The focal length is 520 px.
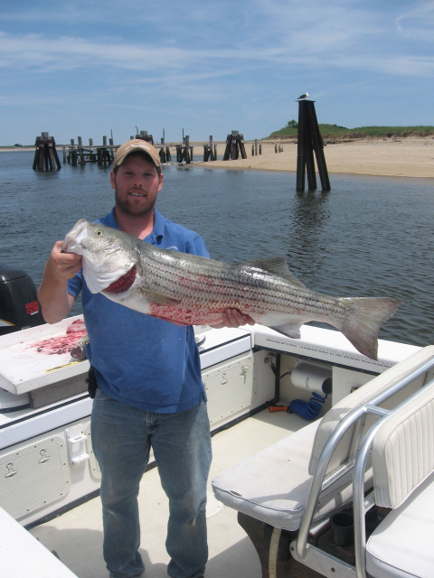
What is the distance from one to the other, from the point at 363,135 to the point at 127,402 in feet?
274

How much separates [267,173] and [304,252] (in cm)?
3661

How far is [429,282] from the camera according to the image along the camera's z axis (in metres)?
14.2

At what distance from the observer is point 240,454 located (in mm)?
4707

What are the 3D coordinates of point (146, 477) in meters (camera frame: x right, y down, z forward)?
(-0.59, 1.59, 4.43)

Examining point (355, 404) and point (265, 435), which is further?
point (265, 435)

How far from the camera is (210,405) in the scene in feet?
15.8

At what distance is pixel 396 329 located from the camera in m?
11.1

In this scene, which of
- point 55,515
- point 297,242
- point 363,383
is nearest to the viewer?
point 55,515

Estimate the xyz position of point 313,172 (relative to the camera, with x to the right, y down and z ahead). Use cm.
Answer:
(618, -752, 3359)

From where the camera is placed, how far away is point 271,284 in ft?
8.92

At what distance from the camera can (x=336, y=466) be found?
2652 mm

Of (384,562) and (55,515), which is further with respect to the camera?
(55,515)

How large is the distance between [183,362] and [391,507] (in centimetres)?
118

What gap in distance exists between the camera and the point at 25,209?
2991cm

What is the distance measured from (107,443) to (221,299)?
0.98m

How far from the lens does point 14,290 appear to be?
530 centimetres

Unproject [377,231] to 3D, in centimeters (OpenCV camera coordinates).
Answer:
(657, -235, 2142)

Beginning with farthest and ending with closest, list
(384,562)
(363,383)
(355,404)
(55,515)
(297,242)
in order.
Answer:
1. (297,242)
2. (363,383)
3. (55,515)
4. (355,404)
5. (384,562)

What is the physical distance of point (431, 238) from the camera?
19.5m

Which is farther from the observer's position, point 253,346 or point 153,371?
point 253,346

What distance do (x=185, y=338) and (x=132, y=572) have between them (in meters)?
1.50

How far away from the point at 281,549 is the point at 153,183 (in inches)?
79.0
